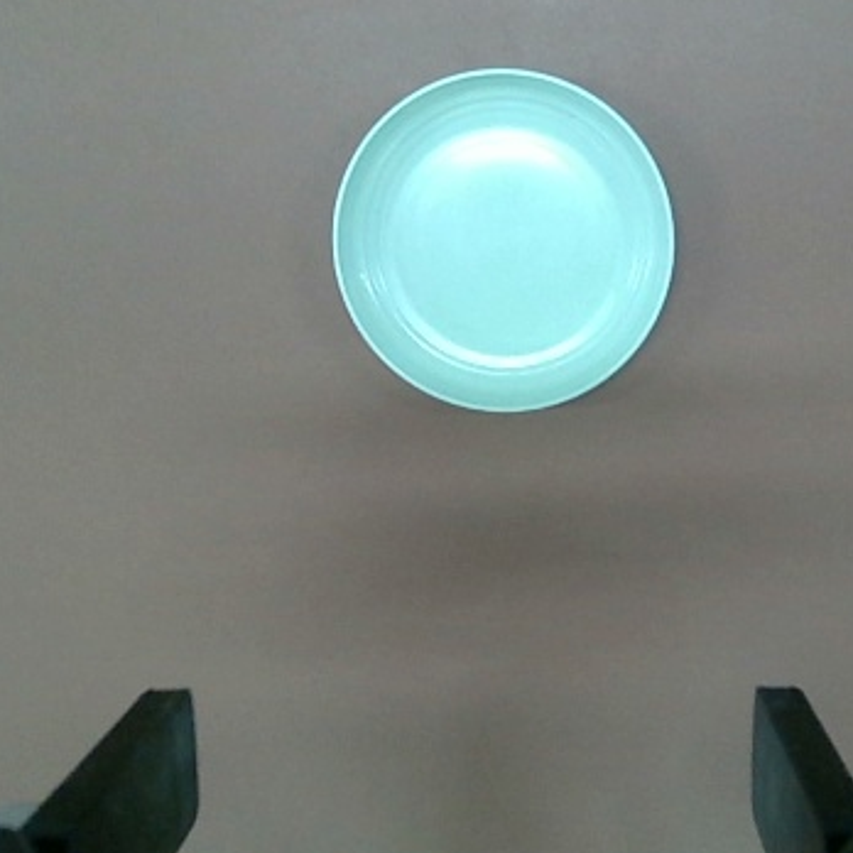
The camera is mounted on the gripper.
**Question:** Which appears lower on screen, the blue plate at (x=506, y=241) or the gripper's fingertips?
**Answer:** the gripper's fingertips

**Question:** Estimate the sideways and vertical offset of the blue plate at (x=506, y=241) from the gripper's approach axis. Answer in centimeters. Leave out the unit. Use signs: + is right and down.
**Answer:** -0.9, -9.2

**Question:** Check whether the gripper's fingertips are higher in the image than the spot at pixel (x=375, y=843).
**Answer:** yes

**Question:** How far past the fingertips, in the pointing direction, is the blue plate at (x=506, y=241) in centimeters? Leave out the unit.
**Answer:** 41.1

